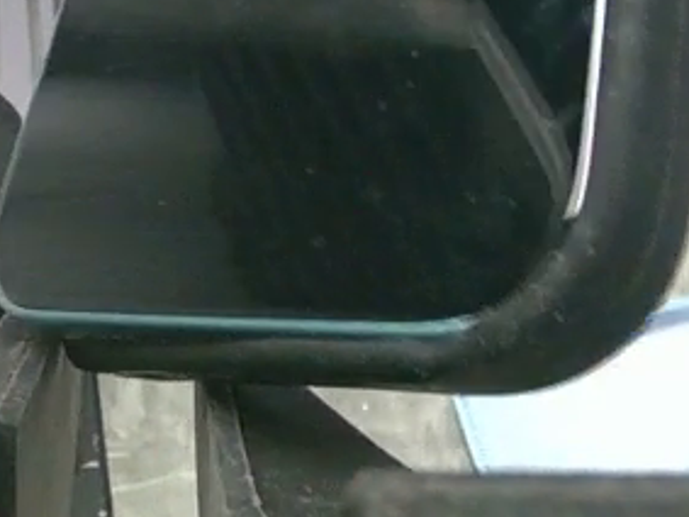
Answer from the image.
Q1. Estimate the camera's range to pixel <278, 57>. No need to be exact. Spell it out.
A1. nine centimetres

Q2. Distance of pixel <337, 52> from the lens? No need to be exact. Spell it out.
A2. nine centimetres

Q3. Can you tell me which is farther away, pixel <307, 415> or pixel <595, 232>?
A3. pixel <307, 415>

Q4. Give me the range from the camera to pixel <643, 291>. No need to be exact. Spell it out.
A4. eight centimetres

Q5. Checking: how far is pixel <342, 81> from my camera right now? No need to be exact. Spell it out.
A5. nine centimetres

Q6. From where this photo was taken, how far away is pixel <312, 440>? No need to be exact. Spell it out.
A6. nine centimetres

